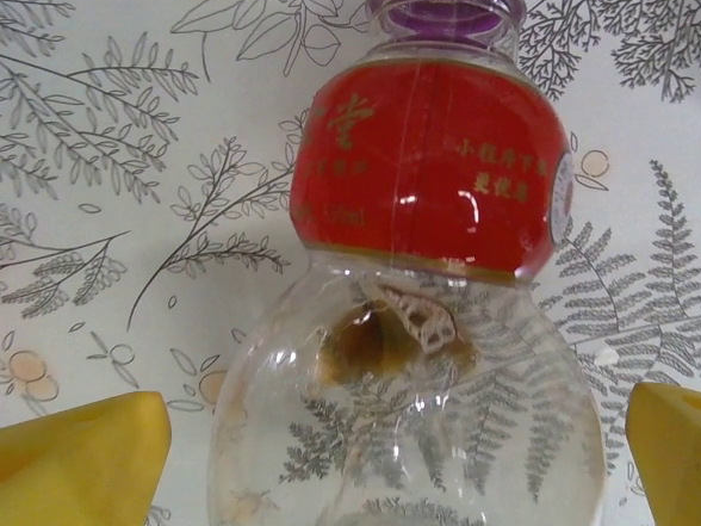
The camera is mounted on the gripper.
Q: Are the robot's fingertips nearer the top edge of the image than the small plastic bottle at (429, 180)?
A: No.
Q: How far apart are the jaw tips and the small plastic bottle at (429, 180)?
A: 1.9 in from the fingertips.
